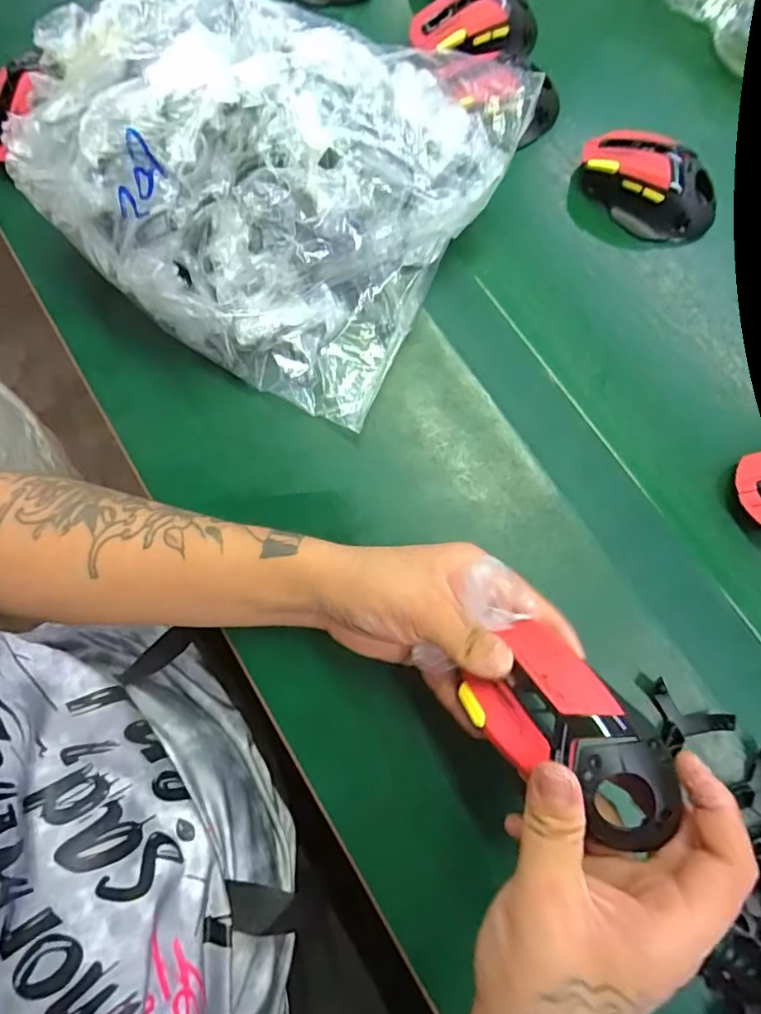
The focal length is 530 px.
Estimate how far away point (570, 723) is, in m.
0.245
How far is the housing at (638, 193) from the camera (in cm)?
43.6
